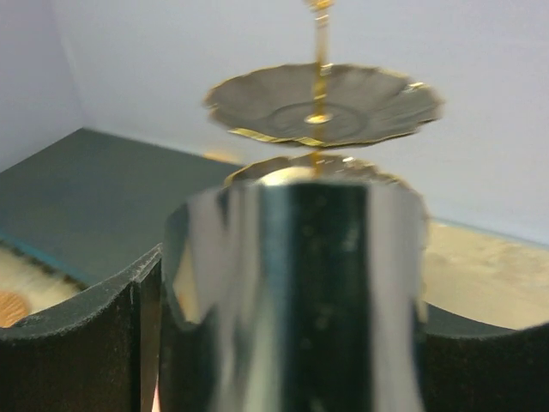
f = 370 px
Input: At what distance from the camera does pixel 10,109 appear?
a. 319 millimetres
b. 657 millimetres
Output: b
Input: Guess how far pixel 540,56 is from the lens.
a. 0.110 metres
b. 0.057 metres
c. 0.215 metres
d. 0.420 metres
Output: d
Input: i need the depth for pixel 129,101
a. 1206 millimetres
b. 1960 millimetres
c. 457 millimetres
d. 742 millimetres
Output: d
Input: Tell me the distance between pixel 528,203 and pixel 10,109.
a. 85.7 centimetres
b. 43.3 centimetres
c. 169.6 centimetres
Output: a
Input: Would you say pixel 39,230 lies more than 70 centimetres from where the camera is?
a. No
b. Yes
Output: a
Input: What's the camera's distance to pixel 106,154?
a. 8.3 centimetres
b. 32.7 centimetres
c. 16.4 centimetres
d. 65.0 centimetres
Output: d
